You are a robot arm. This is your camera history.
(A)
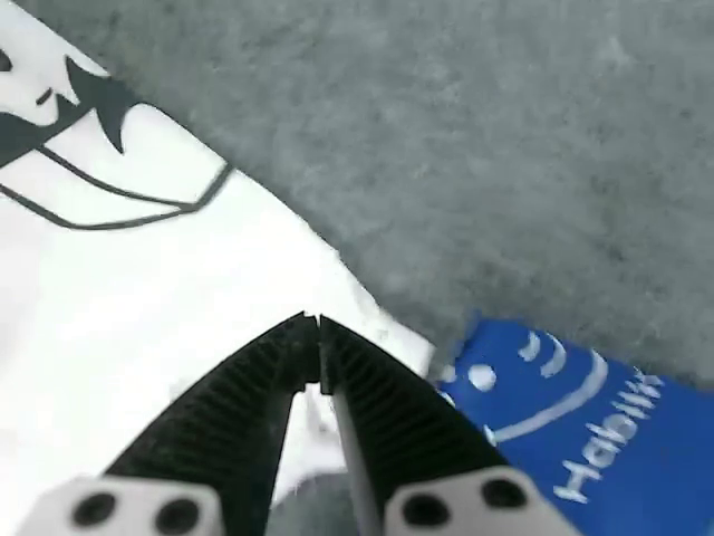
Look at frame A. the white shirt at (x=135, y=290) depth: 210 mm
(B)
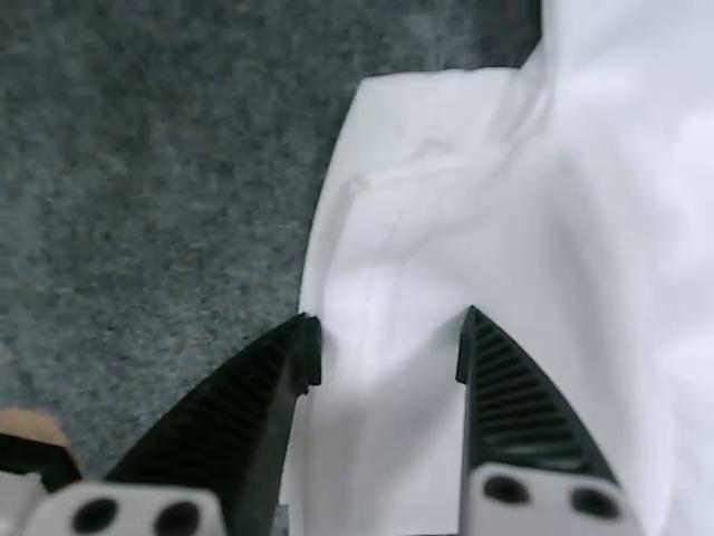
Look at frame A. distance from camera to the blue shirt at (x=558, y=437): 228 mm
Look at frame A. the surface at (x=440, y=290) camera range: 227 mm
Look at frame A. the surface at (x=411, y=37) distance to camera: 201 mm
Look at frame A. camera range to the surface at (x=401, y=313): 227 mm
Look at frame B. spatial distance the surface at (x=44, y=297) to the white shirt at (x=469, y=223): 96 mm
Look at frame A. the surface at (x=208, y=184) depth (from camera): 204 mm
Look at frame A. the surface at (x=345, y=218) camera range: 214 mm
